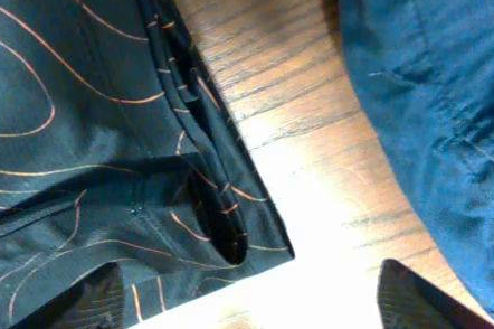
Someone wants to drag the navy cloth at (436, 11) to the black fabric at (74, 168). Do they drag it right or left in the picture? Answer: Left.
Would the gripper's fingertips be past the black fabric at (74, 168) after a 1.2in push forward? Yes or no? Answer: No.
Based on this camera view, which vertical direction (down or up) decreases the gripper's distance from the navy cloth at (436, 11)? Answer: Up.
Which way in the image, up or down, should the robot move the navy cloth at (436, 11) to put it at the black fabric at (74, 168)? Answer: Down.
